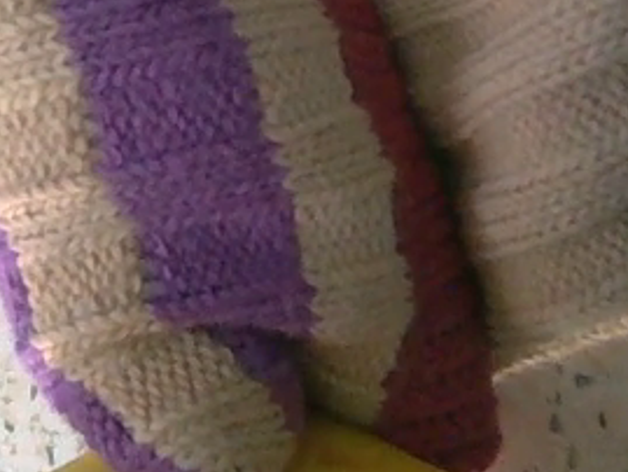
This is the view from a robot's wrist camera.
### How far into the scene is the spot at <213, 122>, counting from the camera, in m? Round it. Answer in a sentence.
The z-distance from the camera to the spot at <213, 122> is 0.07 meters.

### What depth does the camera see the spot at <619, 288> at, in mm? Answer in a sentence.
The distance from the camera to the spot at <619, 288> is 86 millimeters.

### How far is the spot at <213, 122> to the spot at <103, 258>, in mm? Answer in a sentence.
The direct distance between the spot at <213, 122> and the spot at <103, 258> works out to 14 millimeters.

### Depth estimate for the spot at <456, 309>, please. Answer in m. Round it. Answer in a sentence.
From the lens, the spot at <456, 309> is about 0.09 meters away.

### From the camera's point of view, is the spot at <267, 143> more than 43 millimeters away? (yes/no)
yes

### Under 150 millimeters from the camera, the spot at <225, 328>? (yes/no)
yes

